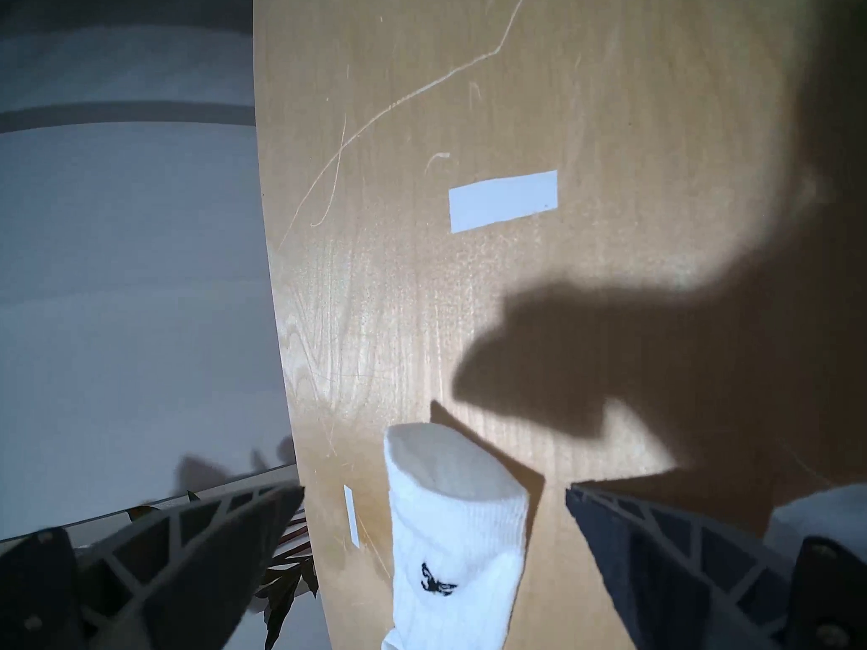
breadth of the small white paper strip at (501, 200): 1.3 cm
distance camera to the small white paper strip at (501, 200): 12.0 cm
